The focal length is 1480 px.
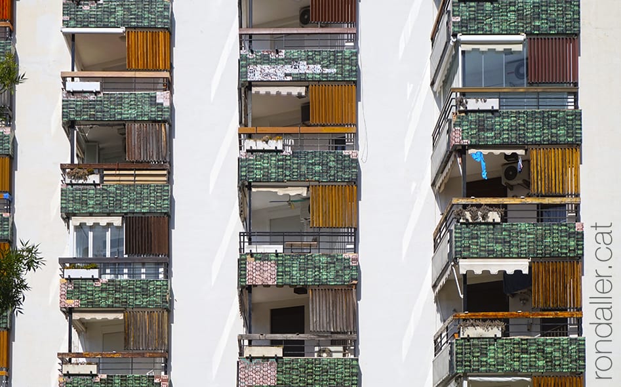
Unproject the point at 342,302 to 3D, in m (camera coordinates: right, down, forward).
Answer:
(1.11, 3.76, 51.09)

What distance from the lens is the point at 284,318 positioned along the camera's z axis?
176 feet

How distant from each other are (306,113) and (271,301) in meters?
7.18

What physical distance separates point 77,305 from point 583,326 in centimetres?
1724

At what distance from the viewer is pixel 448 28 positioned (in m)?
50.1

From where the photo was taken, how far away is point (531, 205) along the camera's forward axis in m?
49.2

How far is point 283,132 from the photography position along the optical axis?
2063 inches

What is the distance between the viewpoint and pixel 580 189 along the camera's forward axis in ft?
160

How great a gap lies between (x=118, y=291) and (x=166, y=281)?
171cm

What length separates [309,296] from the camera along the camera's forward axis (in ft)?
170

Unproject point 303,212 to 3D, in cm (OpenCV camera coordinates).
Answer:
(-26, 70, 5350)

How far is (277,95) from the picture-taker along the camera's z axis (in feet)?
176

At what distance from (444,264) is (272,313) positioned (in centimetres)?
750

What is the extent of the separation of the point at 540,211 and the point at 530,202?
68 centimetres

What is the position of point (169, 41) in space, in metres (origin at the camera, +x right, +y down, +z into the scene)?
(-5.15, -5.54, 54.12)

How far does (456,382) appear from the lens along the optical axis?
4747 cm

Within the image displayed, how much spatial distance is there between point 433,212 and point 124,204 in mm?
10901

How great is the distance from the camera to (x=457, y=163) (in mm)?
49281
